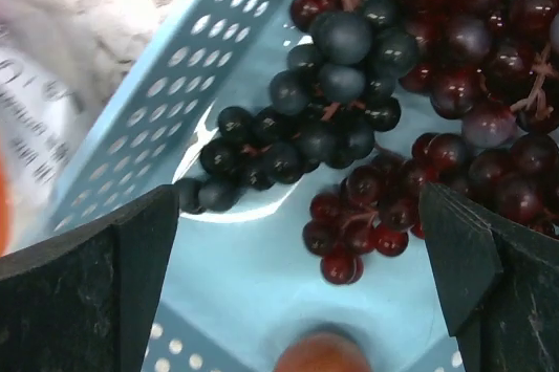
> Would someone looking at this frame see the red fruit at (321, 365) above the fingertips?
No
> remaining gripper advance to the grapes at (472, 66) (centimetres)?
4.4 centimetres
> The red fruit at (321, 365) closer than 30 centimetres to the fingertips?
Yes
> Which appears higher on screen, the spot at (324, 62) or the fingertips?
The spot at (324, 62)
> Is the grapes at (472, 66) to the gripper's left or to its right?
Right
